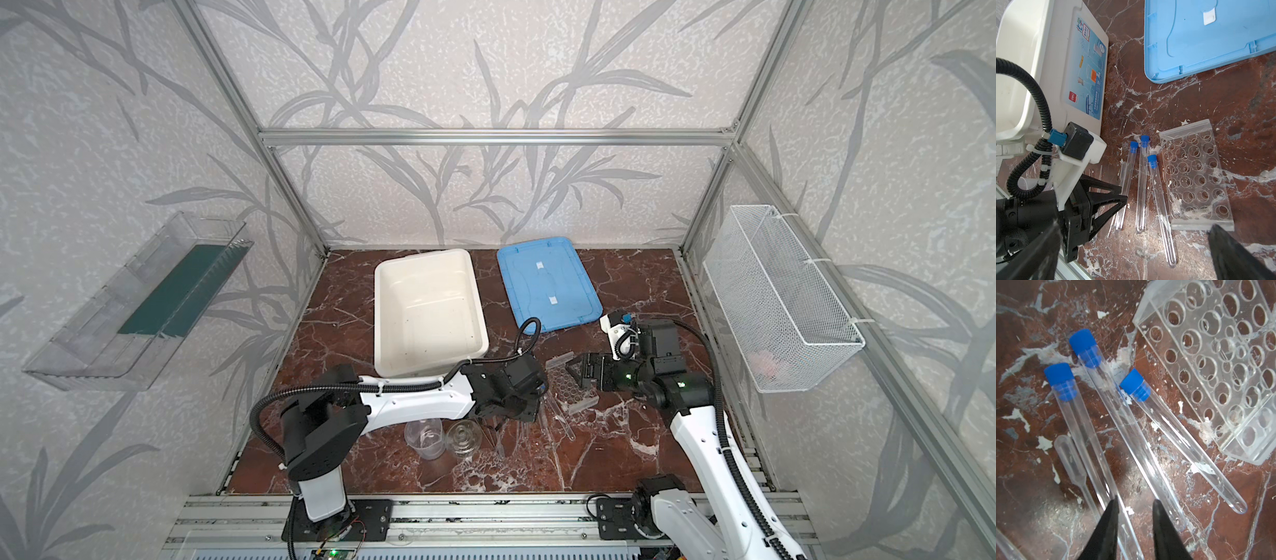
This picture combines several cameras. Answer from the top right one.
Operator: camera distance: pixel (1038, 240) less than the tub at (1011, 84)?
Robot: Yes.
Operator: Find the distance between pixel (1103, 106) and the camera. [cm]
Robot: 38.3 centimetres.
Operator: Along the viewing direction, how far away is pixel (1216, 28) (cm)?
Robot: 27.3 centimetres.
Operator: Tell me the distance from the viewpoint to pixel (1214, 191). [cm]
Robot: 23.0 centimetres.
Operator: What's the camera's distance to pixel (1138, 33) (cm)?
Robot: 37.4 centimetres.
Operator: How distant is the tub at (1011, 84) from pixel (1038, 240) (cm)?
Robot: 44.7 centimetres.
